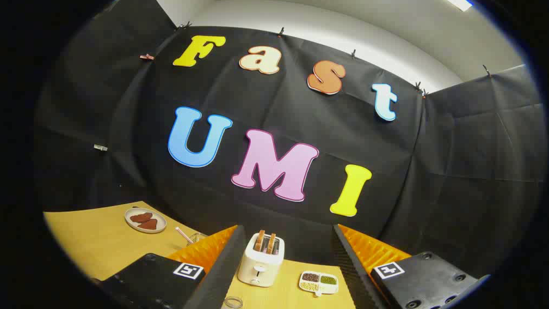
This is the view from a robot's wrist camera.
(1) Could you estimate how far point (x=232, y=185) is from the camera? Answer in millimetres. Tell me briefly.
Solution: Looks like 779 millimeters.
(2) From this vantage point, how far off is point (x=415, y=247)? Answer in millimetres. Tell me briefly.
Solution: 596 millimeters from the camera.
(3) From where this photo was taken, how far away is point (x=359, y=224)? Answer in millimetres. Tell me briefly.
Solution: 756 millimeters from the camera.
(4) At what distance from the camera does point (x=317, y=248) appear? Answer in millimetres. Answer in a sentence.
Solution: It's 745 millimeters away.
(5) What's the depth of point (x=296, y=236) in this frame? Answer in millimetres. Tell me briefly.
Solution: Looks like 751 millimeters.
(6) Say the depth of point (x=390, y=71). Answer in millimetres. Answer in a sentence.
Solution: Its depth is about 878 millimeters.
